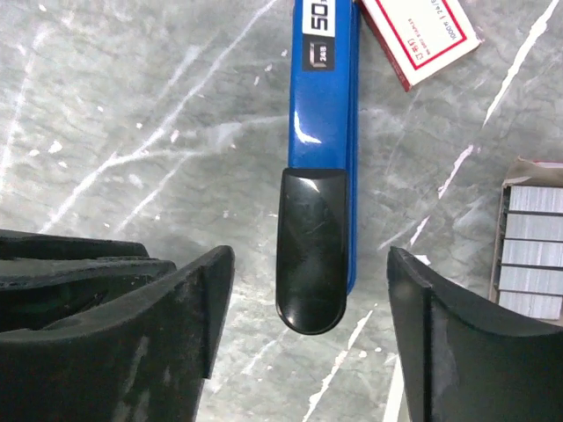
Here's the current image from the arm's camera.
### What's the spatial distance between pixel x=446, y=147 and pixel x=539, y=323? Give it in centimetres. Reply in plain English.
The segment joining pixel x=446, y=147 and pixel x=539, y=323 has a length of 13.5 centimetres.

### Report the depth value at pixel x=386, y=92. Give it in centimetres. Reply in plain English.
The camera is separated from pixel x=386, y=92 by 18.6 centimetres.

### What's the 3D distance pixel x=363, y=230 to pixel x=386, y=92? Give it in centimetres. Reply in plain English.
The straight-line distance between pixel x=363, y=230 and pixel x=386, y=92 is 7.1 centimetres.

